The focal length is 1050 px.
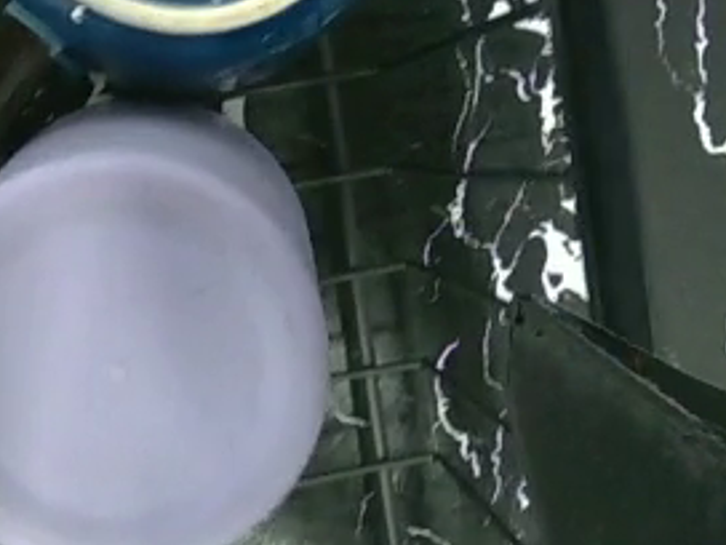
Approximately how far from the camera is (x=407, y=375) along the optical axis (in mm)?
311

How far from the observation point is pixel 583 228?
1.032 feet

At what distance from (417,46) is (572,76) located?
0.046 m

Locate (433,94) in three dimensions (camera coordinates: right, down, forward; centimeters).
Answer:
(2.0, -5.1, 30.2)

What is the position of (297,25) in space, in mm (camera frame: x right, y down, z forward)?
(-12, -45, 187)

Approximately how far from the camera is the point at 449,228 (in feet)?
1.009

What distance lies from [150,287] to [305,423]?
0.096ft

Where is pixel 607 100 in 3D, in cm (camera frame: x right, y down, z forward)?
(6.9, -5.0, 31.1)

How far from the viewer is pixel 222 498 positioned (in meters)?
0.147

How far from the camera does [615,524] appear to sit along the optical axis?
0.385ft

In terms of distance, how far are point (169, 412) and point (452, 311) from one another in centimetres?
17.5

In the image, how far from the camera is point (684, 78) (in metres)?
0.315

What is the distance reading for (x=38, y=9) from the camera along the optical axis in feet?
0.592

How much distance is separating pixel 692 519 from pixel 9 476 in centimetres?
8.9

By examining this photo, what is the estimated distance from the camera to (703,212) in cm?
32.1

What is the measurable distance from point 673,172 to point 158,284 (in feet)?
0.702

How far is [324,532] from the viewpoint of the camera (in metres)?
0.312
